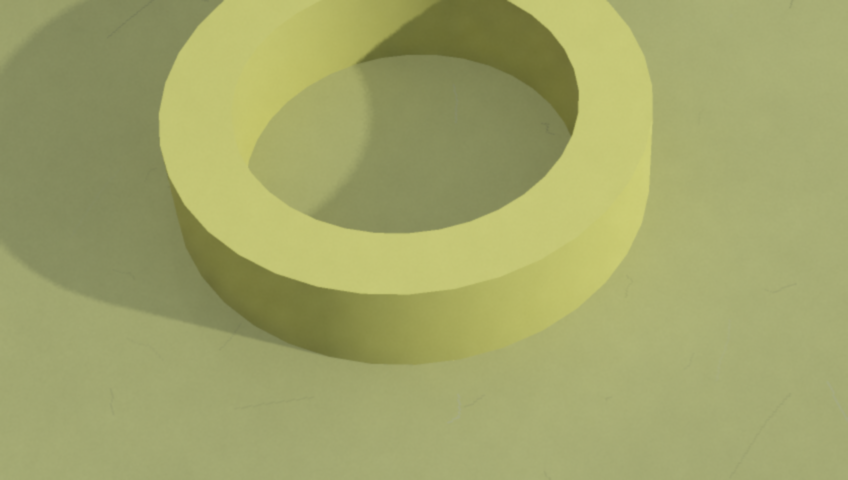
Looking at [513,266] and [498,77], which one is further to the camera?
[498,77]

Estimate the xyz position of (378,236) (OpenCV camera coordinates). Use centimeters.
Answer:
(-0.9, -0.1, 39.7)

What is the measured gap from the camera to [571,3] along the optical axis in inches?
17.24

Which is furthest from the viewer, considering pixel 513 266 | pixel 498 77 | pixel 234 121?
pixel 498 77

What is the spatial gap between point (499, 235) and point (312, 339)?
0.150 feet

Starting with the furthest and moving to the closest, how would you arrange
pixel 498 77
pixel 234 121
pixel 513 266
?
pixel 498 77
pixel 234 121
pixel 513 266

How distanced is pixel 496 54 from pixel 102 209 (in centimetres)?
9.9

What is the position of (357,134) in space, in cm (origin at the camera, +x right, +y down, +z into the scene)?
(-1.5, -2.4, 44.9)

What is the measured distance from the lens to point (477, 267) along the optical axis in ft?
1.281

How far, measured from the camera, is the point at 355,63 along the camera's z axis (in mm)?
463

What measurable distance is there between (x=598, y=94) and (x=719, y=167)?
3.7 cm

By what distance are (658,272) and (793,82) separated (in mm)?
66

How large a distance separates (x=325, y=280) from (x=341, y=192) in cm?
5.1

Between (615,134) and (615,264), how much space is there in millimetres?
28

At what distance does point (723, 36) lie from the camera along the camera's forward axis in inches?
18.20

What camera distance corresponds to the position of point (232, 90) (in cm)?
42.6

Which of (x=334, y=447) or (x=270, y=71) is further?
(x=270, y=71)

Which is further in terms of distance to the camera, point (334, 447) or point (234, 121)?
point (234, 121)

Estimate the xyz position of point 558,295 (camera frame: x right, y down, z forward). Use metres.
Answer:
(0.028, 0.012, 0.404)

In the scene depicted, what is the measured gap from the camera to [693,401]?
396 mm

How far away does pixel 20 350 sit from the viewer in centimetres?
41.4

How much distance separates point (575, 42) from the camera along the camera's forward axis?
0.430 metres

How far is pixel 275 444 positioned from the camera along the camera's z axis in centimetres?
39.5
